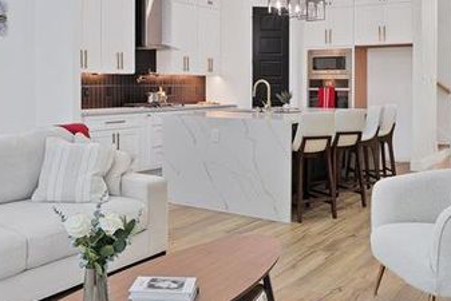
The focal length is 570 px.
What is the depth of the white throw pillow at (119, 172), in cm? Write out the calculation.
Opposite edges: (125, 151), (111, 195)
Actual size ~ 30.3 cm
Apparent size = sqrt((125 - 111)**2 + (195 - 151)**2) = 46 px
Distance from the camera = focal length * actual size / apparent size = 570 * 30.3 / 46 = 375.5 cm
